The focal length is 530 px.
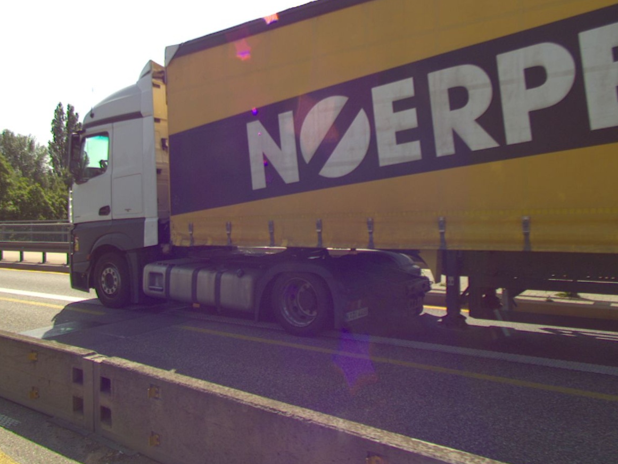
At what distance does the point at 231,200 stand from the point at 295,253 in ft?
4.69

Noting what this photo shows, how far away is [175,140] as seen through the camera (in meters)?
7.49

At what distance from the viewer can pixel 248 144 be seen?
26.8ft

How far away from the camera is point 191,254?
736cm

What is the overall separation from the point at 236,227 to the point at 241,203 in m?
0.37

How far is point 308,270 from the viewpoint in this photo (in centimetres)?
649

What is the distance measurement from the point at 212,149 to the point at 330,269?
7.41 ft

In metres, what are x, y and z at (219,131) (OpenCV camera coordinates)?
(-1.23, -1.34, 7.14)

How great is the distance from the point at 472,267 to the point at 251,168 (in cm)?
351

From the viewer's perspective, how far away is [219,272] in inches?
282

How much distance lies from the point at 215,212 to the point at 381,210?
95.3 inches

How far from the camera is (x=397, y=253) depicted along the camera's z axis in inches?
292

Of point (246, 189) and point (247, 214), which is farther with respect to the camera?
point (246, 189)

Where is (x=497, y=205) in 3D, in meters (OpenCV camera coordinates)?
(1.78, -0.25, 5.19)

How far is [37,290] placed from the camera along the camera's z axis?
10.5m

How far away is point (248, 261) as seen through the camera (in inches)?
290

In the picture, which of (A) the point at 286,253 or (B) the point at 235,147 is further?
(A) the point at 286,253

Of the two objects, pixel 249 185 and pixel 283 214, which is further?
pixel 249 185

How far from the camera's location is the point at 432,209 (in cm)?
550

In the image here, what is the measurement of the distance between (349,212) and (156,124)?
3624mm

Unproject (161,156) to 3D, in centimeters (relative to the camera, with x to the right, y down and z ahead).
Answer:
(-219, -108, 769)

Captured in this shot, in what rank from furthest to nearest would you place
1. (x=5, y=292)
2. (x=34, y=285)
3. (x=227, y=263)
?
(x=34, y=285) > (x=5, y=292) > (x=227, y=263)

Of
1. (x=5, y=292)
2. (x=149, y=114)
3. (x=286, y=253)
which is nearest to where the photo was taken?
(x=149, y=114)
